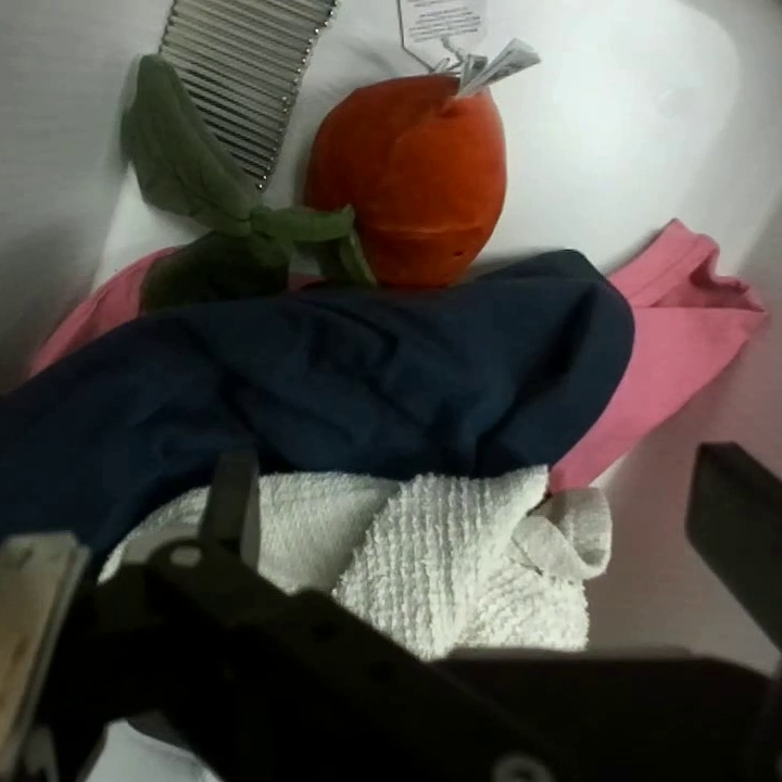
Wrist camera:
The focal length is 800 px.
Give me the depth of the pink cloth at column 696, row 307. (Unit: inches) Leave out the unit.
13.2
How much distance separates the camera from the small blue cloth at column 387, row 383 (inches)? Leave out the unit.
11.3
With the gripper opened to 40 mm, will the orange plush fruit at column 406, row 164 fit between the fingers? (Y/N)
N
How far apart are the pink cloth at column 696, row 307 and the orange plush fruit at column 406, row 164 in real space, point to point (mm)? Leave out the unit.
147
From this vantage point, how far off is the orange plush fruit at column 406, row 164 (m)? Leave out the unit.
0.274
